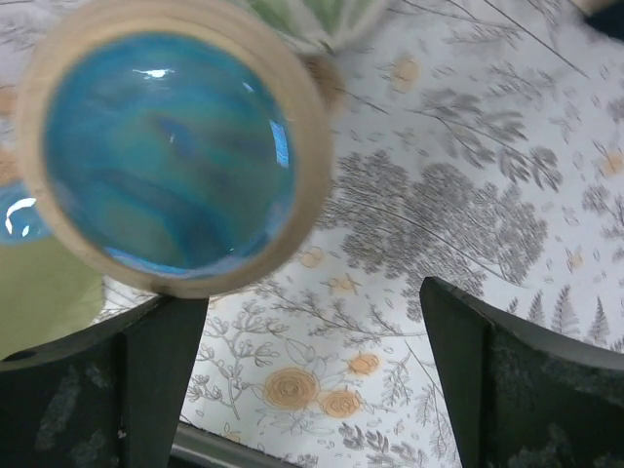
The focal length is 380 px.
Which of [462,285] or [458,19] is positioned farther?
[462,285]

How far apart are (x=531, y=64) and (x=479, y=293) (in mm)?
143

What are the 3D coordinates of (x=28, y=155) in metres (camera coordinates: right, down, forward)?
(-0.075, -0.022, 0.099)

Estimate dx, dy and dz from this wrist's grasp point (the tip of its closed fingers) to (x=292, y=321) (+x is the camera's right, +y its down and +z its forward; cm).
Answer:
(-1.3, 3.6, 10.5)

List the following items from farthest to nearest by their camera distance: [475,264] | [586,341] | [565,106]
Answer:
[586,341] → [475,264] → [565,106]

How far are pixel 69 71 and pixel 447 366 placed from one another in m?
0.137

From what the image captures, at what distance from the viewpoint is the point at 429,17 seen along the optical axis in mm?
194

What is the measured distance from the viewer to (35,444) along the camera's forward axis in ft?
0.208

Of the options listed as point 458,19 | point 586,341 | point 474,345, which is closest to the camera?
point 474,345

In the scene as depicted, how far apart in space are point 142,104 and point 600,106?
0.245 m

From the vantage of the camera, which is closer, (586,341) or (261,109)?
(261,109)

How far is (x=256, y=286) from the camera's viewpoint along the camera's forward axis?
24.3cm

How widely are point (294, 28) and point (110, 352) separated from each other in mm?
172

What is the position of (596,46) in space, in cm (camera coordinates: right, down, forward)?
(15.3, -10.5, 20.6)

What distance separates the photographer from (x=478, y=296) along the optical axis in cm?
26.0

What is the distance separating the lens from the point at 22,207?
20.9cm

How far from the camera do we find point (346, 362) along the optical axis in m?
0.271

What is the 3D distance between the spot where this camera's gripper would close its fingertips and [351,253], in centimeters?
9.4

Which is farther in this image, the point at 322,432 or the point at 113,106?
the point at 322,432

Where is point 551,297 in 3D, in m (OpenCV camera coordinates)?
(0.166, 0.042, 0.266)

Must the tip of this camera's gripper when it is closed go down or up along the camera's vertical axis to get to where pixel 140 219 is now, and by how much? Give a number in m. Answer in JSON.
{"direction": "up", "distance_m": 0.025}

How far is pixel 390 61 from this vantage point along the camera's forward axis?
0.656 feet

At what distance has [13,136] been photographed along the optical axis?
0.196 meters

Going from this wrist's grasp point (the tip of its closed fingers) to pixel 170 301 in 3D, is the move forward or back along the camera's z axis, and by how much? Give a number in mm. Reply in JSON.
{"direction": "back", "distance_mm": 35}

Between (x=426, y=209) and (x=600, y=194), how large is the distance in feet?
0.373

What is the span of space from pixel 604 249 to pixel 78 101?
0.304m

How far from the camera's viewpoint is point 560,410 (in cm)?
6.5
